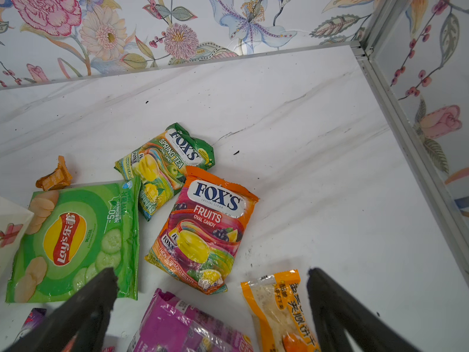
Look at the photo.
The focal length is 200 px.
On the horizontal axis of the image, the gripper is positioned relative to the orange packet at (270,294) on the left.
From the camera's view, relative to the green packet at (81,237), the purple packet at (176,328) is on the right.
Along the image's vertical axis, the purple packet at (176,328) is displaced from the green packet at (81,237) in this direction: down.
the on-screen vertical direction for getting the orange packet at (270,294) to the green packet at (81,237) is up
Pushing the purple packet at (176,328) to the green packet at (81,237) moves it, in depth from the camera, farther
